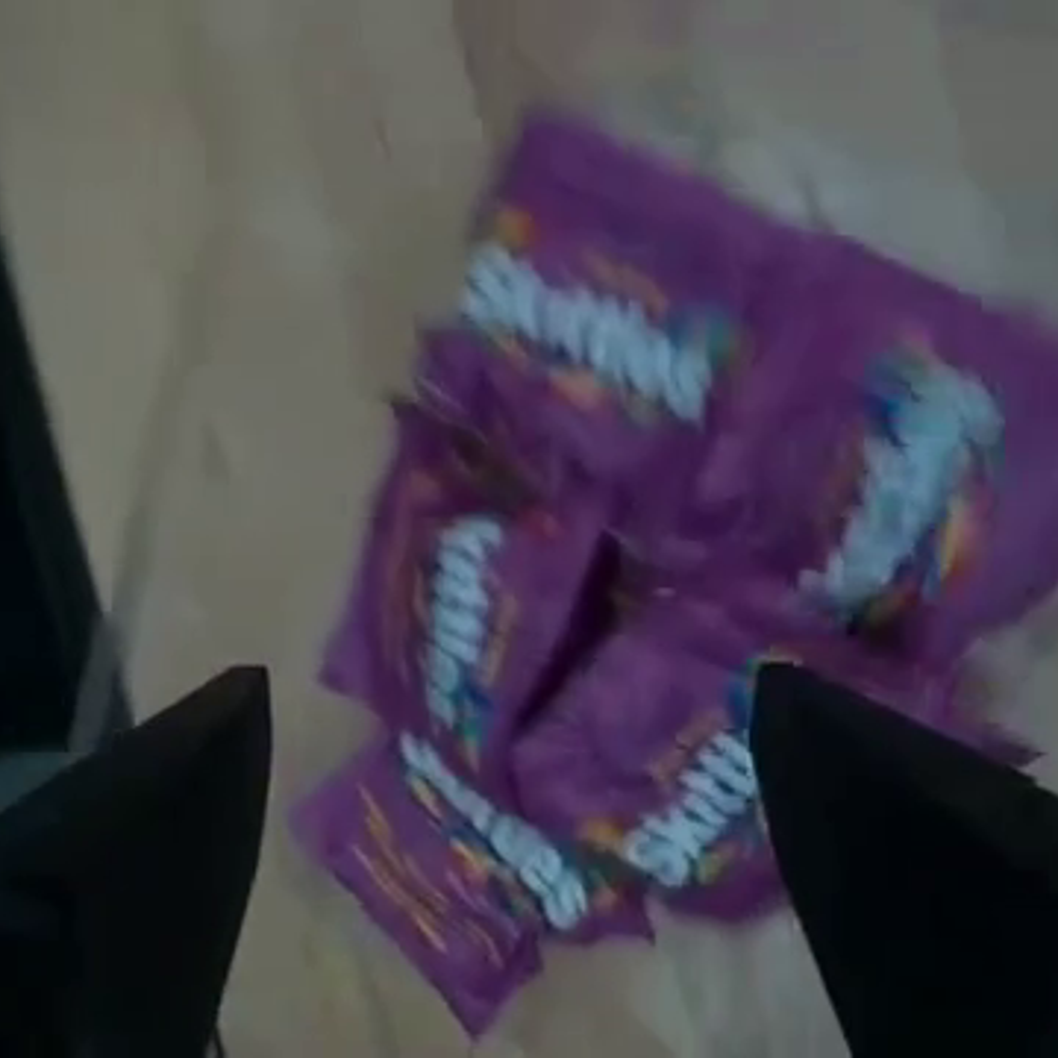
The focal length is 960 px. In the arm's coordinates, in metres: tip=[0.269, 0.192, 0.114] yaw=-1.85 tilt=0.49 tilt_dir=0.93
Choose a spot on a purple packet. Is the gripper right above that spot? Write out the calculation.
Purple packet: pixel (944, 445)
Going straight down, the gripper lands at: (665, 550)
Offset right in the picture ≈ 0.047 m
Offset up in the picture ≈ 0.023 m
Picture right, in the arm's axes = (cos(yaw), sin(yaw)) = (cos(-1.85), sin(-1.85)) = (-0.276, -0.961)
Picture up, in the arm's axes = (-sin(yaw), cos(yaw)) = (0.961, -0.276)
Move = offset right × picture right + offset up × picture up = 0.047 × (-0.276, -0.961) + 0.023 × (0.961, -0.276) = (0.009, -0.052) m
Goal = tip + move = (0.269, 0.192) + (0.009, -0.052) = (0.278, 0.140) m
Length of the move = √(0.009² + (-0.052)²) = 0.053 m
Lined up (within 0.02 m)? 0.053 ≥ 0.02, so no
